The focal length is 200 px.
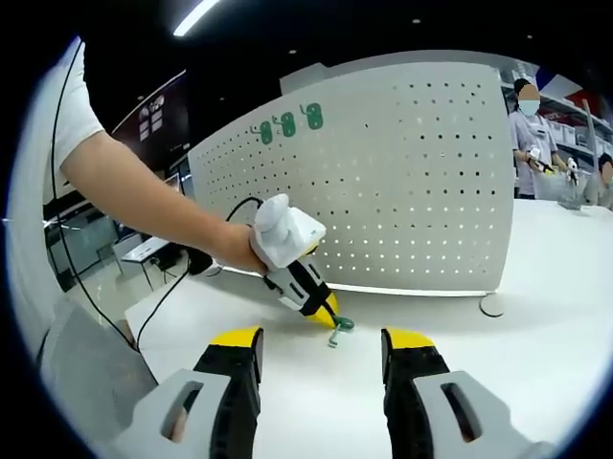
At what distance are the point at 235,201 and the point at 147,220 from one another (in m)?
0.265

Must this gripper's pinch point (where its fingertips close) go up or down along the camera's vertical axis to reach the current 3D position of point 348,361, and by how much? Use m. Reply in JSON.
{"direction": "down", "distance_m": 0.108}

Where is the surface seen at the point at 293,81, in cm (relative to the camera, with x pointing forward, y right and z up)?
(236.0, -36.0, 228.3)

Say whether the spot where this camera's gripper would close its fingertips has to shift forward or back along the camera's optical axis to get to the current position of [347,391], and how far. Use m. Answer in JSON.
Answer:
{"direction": "forward", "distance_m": 0.052}

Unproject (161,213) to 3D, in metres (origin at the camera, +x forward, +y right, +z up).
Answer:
(0.186, -0.184, 0.025)

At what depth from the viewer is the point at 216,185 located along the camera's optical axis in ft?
1.469

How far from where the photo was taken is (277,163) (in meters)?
0.345

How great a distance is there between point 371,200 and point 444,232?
0.409ft

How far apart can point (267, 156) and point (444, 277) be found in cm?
37.8

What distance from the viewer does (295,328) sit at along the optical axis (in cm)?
30.2

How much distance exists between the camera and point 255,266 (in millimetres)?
252

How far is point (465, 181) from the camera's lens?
21.9 centimetres

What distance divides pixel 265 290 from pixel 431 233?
1.146 feet

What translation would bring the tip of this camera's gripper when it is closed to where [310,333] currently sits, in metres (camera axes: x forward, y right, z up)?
(0.159, -0.022, -0.096)

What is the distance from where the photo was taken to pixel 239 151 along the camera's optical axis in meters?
0.375

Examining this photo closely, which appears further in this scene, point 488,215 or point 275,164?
point 275,164

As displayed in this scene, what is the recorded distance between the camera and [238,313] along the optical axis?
14.07 inches

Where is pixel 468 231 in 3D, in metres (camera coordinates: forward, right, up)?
(0.240, 0.224, 0.005)

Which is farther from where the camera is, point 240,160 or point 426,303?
point 240,160

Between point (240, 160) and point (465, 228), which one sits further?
point (240, 160)

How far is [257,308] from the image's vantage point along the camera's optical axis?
0.368 metres

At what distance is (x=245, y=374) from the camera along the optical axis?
6.3 cm

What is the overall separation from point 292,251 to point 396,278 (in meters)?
0.200

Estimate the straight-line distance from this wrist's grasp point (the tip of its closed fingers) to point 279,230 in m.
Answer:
0.114

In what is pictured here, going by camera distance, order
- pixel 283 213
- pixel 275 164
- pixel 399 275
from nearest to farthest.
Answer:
1. pixel 283 213
2. pixel 399 275
3. pixel 275 164

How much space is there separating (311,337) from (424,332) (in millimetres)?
168

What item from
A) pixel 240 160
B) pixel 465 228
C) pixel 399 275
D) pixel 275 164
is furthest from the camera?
pixel 240 160
